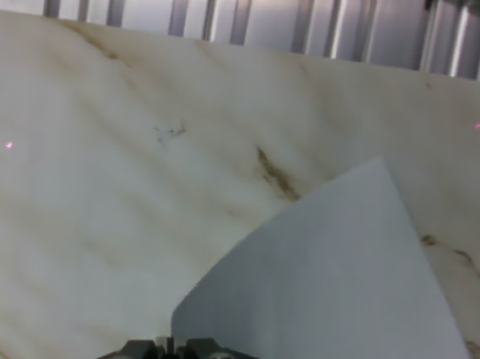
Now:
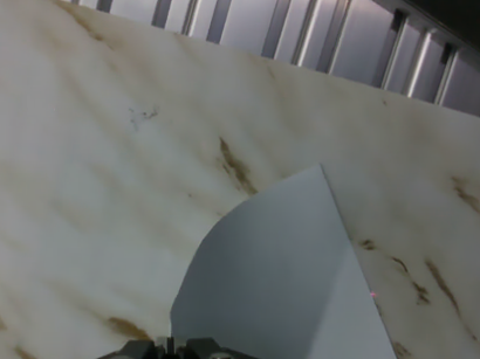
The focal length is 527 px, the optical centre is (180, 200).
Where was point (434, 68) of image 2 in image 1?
[476, 43]
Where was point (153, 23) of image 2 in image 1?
[170, 33]
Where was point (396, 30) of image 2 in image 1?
[428, 9]
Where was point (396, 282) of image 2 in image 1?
[463, 277]
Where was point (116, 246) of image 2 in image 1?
[157, 279]
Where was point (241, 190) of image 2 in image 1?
[285, 198]
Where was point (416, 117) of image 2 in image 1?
[464, 97]
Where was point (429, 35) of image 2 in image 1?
[465, 8]
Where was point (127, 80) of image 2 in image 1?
[147, 96]
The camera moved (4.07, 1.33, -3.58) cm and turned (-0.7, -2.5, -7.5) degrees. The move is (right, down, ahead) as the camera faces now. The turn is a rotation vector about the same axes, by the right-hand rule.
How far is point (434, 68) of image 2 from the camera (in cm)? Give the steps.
Same point in image 1: (476, 43)
Lens distortion: small
Corrected for the turn = (476, 43) rotated by (0.7, 2.5, 7.5) degrees = (527, 74)
Disparity in x = 527 - 434 = 93 px
Pixels from centre = 527 - 180 = 347 px
Depth = (focal length * move right - pixels from centre * move ahead) / disparity = (527 * 4.07 - 347 * (-3.58)) / 93 = (2144.89 - (-1242.26)) / 93 = 3387.15 / 93 = 36.4 cm
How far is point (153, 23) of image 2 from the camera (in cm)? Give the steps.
Same point in image 1: (170, 33)
Lens distortion: small
Corrected for the turn = (170, 33) rotated by (0.7, 2.5, 7.5) degrees = (215, 27)
Disparity in x = 215 - 153 = 62 px
Pixels from centre = 215 - 180 = 35 px
Depth = (focal length * move right - pixels from centre * move ahead) / disparity = (527 * 4.07 - 35 * (-3.58)) / 62 = (2144.89 - (-125.3)) / 62 = 2270.19 / 62 = 36.6 cm
